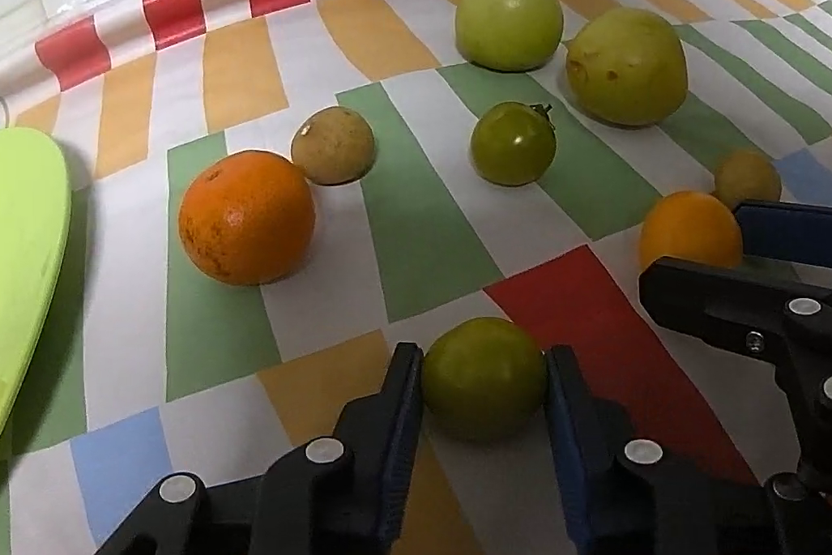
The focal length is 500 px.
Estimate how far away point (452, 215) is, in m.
0.164
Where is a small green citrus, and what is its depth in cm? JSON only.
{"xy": [484, 378], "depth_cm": 10.6}
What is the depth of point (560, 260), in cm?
15.4
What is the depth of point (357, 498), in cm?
7.0
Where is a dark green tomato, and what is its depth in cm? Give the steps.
Position in the image: (513, 143)
Edges: (469, 144), (556, 144)
Apparent size = 556 - 469 = 87 px
Real size ~ 3.0 cm
Distance from the camera = focal length * real size / apparent size = 500 * 3.0 / 87 = 17.2 cm
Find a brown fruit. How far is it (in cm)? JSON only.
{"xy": [334, 147], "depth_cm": 15.9}
